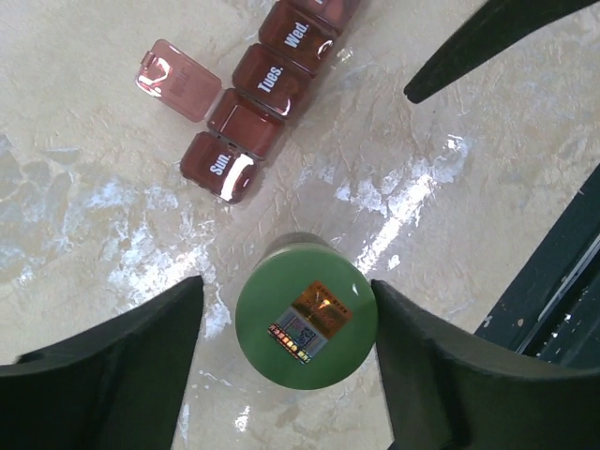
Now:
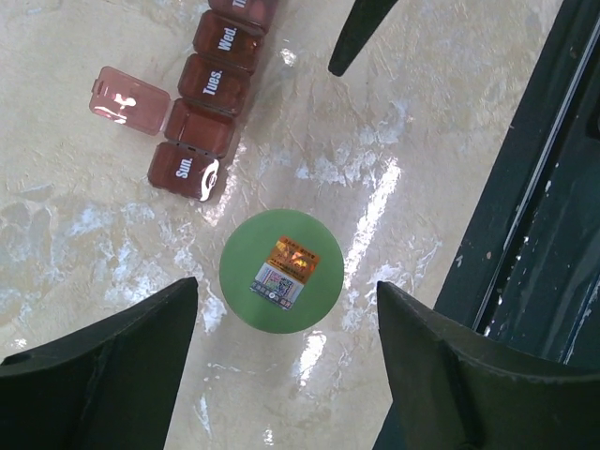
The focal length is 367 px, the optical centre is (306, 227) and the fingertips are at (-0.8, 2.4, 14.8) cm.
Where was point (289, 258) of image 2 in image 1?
[318, 307]
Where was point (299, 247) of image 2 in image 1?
[332, 297]
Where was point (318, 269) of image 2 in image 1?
[347, 326]
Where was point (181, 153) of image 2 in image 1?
[220, 147]
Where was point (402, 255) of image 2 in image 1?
[429, 304]
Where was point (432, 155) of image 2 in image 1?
[486, 204]
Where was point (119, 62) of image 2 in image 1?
[176, 35]
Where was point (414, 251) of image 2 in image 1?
[443, 302]
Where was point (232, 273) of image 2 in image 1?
[252, 307]
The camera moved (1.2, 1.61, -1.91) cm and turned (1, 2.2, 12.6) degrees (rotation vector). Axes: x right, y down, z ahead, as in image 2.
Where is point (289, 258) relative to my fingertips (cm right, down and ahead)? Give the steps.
In image 1: (318, 307)
Lens distortion: small
With the camera's turn undone = (318, 307) rotated by (-1, -2.2, -12.6) degrees = (322, 311)
Shift in y = 311 − 258 = 53 px
Pixels from centre = 311 − 227 = 84 px
Depth = (focal length × move down − pixels from centre × move ahead) / shift = (367 × 1.61 − 84 × (-1.91)) / 53 = (590.87 − (-160.44)) / 53 = 751.31 / 53 = 14.2 cm
Right of the camera = (x − centre x) × depth / focal length = (289 − 306) × 14.2 / 367 = -0.7 cm
Down from the camera = (y − centre y) × depth / focal length = (258 − 227) × 14.2 / 367 = 1.2 cm
From the fingertips = (right, down, depth) − fingertips = (-0.7, 1.2, 14.2) − (-0.8, 2.4, 14.8) = (0.1, -1.2, -0.6) cm
Would the fingertips close on that exact spot? maybe
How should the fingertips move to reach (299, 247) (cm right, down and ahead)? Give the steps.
In image 1: (332, 297)
Lens distortion: small
With the camera's turn undone = (332, 297) rotated by (-1, -2.2, -12.6) degrees = (333, 298)
Shift in y = 298 − 247 = 51 px
Pixels from centre = 298 − 227 = 71 px
Depth = (focal length × move down − pixels from centre × move ahead) / shift = (367 × 1.61 − 71 × (-1.91)) / 51 = (590.87 − (-135.61)) / 51 = 726.48 / 51 = 14.2 cm
Right of the camera = (x − centre x) × depth / focal length = (299 − 306) × 14.2 / 367 = -0.3 cm
Down from the camera = (y − centre y) × depth / focal length = (247 − 227) × 14.2 / 367 = 0.8 cm
From the fingertips = (right, down, depth) − fingertips = (-0.3, 0.8, 14.2) − (-0.8, 2.4, 14.8) = (0.5, -1.6, -0.6) cm
Would the fingertips close on that exact spot? maybe
